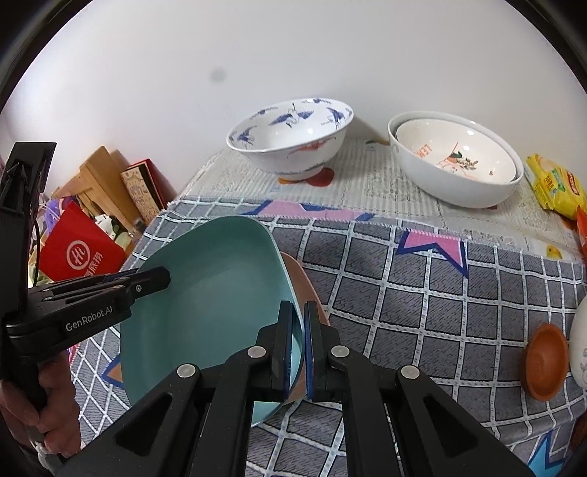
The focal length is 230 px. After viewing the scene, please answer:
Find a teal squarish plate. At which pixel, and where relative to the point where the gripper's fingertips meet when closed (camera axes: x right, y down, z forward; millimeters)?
(216, 294), offset (-58, -6, 20)

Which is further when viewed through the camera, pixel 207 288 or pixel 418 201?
pixel 418 201

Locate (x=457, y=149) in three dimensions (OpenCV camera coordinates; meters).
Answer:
(0.253, -0.158, 0.266)

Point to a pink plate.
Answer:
(299, 283)

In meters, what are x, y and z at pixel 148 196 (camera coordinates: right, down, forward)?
(-0.468, -0.169, 0.584)

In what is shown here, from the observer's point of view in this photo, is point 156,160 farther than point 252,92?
Yes

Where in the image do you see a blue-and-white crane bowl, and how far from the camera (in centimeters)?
(289, 135), 35.2 centimeters

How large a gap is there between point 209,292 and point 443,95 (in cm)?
41.4

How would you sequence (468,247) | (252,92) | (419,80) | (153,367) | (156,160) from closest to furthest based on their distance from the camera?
(153,367)
(468,247)
(419,80)
(252,92)
(156,160)

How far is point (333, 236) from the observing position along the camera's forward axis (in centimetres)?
21.8

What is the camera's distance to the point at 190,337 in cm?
13.8

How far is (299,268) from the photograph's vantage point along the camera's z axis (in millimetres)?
180

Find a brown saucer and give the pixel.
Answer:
(543,361)

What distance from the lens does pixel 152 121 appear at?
0.426 metres

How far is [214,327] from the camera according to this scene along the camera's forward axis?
0.139 m

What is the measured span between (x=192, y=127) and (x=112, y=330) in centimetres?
44.8

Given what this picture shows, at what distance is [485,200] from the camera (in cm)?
17.9

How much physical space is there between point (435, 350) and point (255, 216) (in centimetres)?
23.6

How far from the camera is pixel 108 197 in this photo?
0.548 m

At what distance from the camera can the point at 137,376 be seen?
0.109 meters

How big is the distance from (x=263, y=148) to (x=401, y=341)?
0.332m
